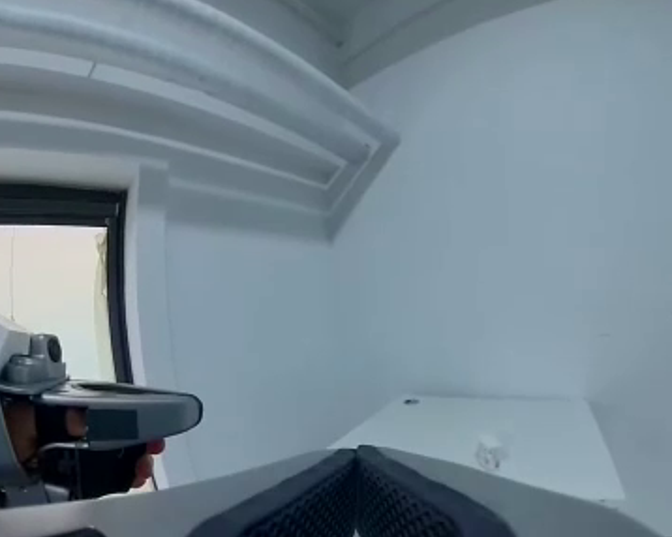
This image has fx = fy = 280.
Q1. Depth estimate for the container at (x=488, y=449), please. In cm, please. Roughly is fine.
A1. 54

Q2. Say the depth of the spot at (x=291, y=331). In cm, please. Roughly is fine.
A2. 134

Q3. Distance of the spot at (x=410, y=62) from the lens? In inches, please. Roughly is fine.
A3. 53

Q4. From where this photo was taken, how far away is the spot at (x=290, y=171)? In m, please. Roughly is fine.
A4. 1.50

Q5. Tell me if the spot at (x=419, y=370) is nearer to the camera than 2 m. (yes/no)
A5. yes

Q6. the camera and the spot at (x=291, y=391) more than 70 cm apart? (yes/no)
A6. yes

